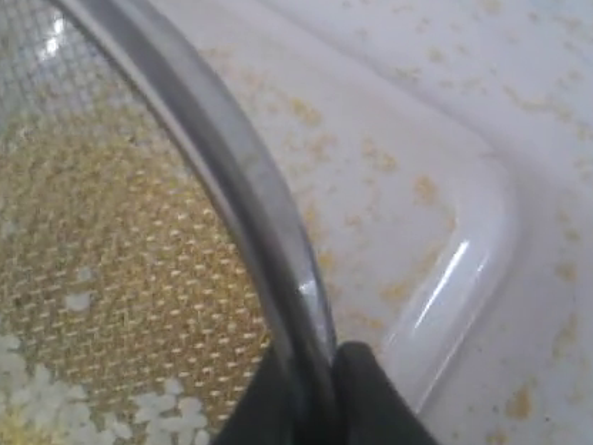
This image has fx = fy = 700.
How far back from the lens is pixel (455, 420) in inches? 8.6
From this vantage point, how far off is pixel (324, 69) in inches? 8.2
Distance of pixel (405, 334) from camera < 20 inches? (yes/no) yes
